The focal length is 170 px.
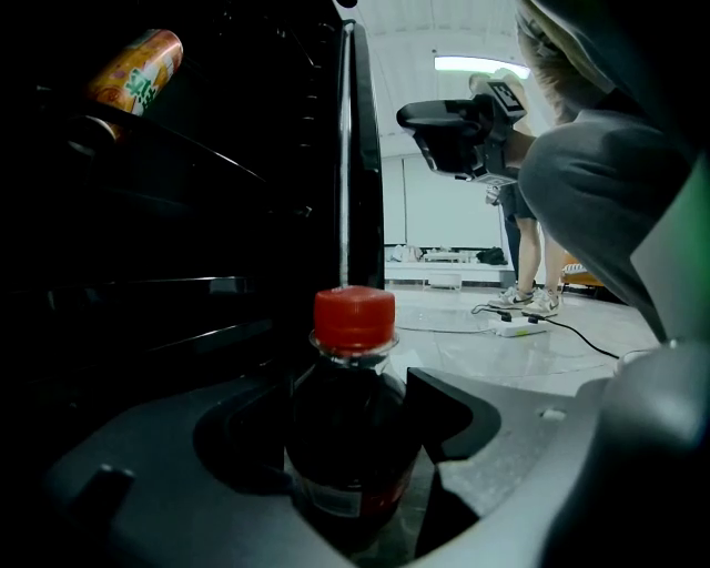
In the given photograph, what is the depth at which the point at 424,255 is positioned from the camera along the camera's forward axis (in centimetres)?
249.3

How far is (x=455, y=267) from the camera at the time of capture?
2.161 meters

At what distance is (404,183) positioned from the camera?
2.966 meters

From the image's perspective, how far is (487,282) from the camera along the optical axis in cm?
196.8

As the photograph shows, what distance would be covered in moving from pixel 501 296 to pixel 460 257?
1881 mm

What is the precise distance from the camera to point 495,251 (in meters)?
1.948

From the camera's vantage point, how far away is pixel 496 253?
1927mm

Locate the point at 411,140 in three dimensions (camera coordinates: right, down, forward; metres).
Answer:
(1.143, -2.881, 2.641)

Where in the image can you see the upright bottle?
[352,322]

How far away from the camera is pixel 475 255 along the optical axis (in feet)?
7.180

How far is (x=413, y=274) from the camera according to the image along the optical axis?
2458 mm

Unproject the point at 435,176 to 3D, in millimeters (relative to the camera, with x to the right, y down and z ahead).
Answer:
(1583, -2080, 2734)
